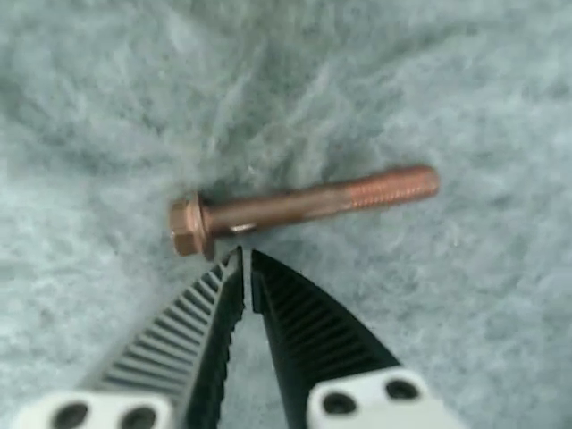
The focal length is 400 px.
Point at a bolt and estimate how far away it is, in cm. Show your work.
Pixel: (299, 206)
Opposite edges: (169, 230), (424, 198)
Span in pixels = sqrt((424 - 169)^2 + (230 - 198)^2) = 257 px
True span: about 7.3 cm
Distance from the camera = focal length * true span / span in pixels = 400 * 7.3 / 257 = 11.4 cm
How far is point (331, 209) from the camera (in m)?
0.12
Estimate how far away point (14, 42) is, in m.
0.10
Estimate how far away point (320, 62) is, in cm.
10.4
